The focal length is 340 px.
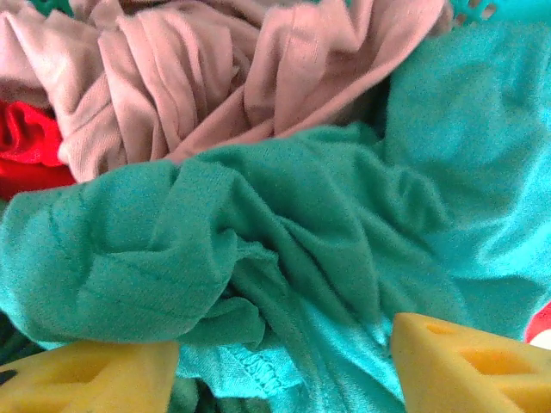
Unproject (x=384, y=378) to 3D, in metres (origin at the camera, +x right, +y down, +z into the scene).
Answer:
(0.031, 0.050, 0.097)

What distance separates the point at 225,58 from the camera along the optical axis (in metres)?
0.149

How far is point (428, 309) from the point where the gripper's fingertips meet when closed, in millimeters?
41

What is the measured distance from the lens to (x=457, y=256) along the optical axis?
104 millimetres

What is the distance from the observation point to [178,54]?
0.135 metres

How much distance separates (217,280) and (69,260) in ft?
0.099

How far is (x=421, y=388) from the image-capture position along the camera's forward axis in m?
0.073

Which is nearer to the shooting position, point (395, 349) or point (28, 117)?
point (395, 349)

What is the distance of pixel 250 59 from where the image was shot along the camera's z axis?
15.9cm

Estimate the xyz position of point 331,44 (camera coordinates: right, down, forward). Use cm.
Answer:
(1.9, -5.7, 11.7)

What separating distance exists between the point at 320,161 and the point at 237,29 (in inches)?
3.98

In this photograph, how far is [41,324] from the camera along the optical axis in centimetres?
6.6

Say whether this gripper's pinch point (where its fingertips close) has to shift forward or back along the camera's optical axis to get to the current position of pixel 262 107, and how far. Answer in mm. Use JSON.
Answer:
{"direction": "forward", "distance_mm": 46}

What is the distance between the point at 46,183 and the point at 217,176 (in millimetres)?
93

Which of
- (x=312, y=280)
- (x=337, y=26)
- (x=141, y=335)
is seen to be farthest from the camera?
(x=337, y=26)

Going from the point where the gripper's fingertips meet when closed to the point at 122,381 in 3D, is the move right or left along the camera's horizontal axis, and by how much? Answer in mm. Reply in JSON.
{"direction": "left", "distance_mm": 31}

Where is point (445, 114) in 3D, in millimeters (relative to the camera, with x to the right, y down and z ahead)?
(56, -31, 111)

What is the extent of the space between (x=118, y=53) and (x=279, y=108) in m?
0.062

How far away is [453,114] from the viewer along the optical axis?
0.110m

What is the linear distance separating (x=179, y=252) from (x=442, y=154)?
0.288ft

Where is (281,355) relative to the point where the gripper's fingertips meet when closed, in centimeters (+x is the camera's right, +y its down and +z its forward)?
(-0.1, 1.0, 0.5)

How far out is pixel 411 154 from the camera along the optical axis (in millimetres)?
112

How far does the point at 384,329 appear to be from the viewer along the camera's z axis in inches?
3.63

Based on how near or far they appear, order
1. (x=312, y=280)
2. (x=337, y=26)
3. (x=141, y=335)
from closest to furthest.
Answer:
(x=141, y=335), (x=312, y=280), (x=337, y=26)

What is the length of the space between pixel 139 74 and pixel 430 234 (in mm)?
116

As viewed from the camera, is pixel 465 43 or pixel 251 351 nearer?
pixel 251 351

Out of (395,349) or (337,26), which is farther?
(337,26)
